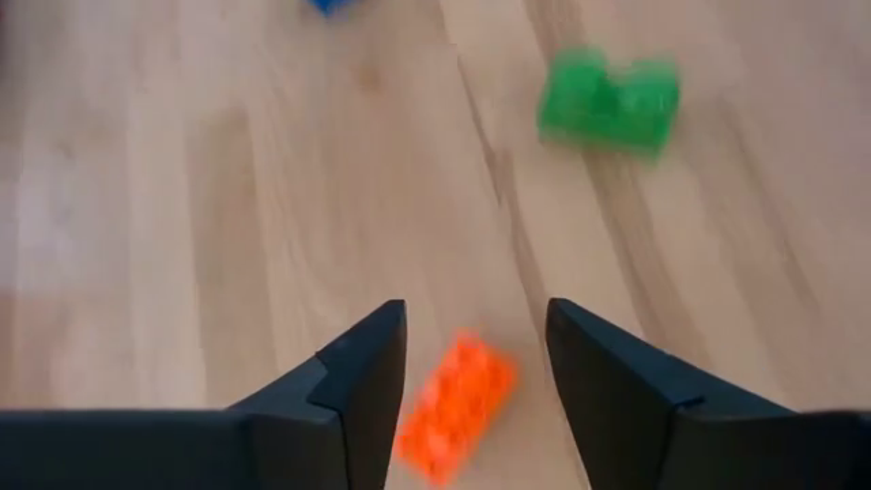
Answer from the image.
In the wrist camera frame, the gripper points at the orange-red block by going down.
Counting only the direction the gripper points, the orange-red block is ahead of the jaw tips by 2.6 inches.
